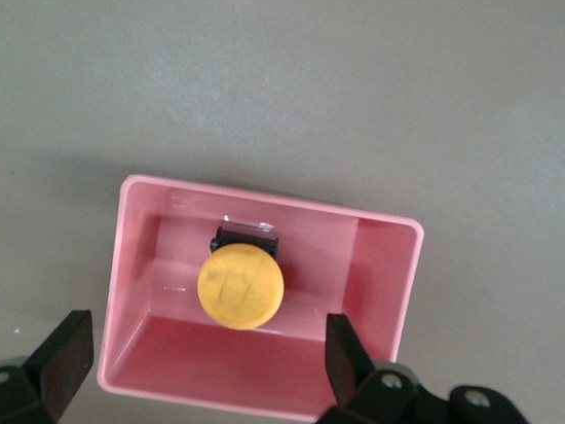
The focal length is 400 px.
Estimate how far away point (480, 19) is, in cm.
24.6
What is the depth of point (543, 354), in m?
0.271
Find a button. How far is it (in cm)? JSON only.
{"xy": [238, 286], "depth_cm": 17.6}
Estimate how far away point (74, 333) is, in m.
0.131
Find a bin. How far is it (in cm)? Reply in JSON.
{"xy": [380, 271], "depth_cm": 22.2}
